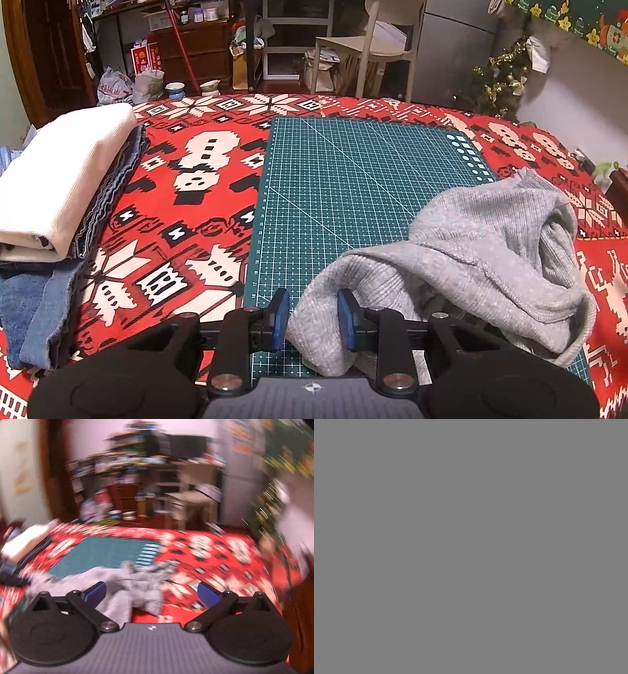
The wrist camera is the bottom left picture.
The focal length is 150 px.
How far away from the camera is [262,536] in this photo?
44.42 inches

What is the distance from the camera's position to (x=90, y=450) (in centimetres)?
197.6

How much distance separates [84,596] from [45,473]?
2.211 metres

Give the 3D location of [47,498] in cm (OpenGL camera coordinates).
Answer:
(-145.3, 68.2, -157.9)

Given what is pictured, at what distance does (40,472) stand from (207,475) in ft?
6.707

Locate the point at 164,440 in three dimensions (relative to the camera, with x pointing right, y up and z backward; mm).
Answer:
(172, 1493, -1625)

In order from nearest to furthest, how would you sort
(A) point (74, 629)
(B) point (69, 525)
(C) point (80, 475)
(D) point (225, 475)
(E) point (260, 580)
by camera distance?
1. (A) point (74, 629)
2. (E) point (260, 580)
3. (B) point (69, 525)
4. (D) point (225, 475)
5. (C) point (80, 475)

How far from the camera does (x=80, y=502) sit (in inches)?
84.01

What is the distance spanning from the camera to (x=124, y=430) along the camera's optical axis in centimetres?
167.1

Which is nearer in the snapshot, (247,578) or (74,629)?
(74,629)

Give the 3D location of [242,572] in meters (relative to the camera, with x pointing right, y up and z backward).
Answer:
(0.227, -0.062, -0.309)

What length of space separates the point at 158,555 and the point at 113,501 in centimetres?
186.0

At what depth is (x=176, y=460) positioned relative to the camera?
1691 millimetres

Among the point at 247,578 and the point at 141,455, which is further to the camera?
the point at 141,455

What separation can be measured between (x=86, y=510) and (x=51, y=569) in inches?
80.87

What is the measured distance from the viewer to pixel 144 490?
67.50 inches

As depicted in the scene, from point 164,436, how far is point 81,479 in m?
1.443

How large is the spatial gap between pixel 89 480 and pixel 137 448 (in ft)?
3.744

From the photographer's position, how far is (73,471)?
5.943 feet

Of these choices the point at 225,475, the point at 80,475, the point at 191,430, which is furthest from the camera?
the point at 80,475

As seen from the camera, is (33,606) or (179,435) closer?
(33,606)

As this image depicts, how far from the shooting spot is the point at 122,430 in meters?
1.679

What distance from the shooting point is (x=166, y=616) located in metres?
0.241
